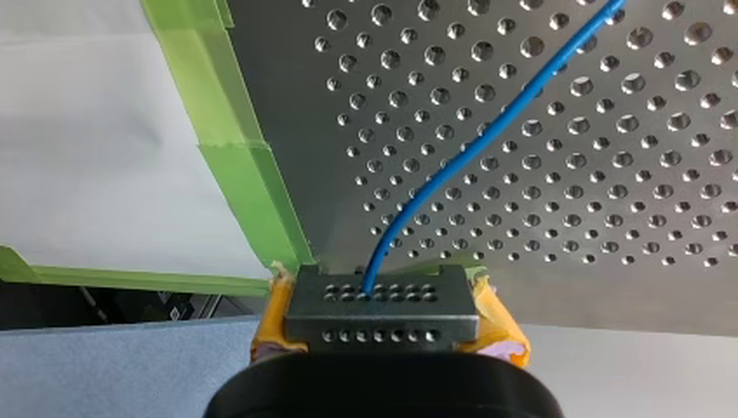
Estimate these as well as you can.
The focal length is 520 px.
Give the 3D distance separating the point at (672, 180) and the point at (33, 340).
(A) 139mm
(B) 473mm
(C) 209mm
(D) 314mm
B
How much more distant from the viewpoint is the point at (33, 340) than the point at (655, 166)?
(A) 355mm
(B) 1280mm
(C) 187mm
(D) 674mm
C
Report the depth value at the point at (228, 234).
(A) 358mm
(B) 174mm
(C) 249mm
A
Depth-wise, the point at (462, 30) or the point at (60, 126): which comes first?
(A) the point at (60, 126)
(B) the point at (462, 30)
B
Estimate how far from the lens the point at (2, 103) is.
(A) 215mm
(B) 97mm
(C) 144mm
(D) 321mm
D
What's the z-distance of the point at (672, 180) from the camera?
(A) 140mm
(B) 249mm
B
